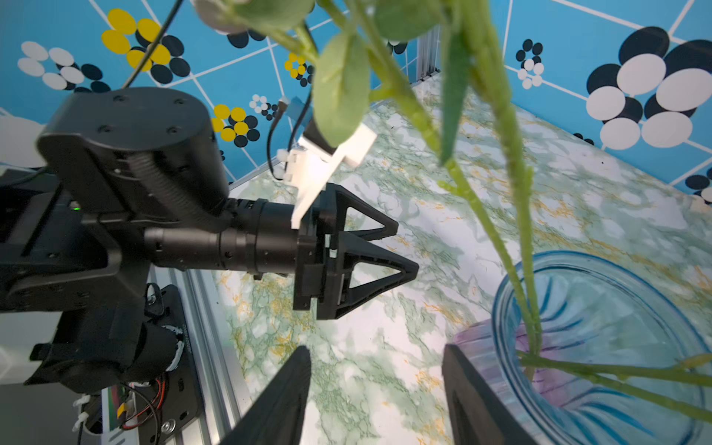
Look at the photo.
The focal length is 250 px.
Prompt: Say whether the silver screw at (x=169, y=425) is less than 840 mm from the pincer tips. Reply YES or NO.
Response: YES

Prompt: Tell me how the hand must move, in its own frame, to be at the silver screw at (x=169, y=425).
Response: left by 246 mm / down by 257 mm / forward by 100 mm

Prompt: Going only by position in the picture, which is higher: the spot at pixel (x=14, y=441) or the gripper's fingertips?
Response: the gripper's fingertips

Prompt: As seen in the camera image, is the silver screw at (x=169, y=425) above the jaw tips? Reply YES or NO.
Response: NO

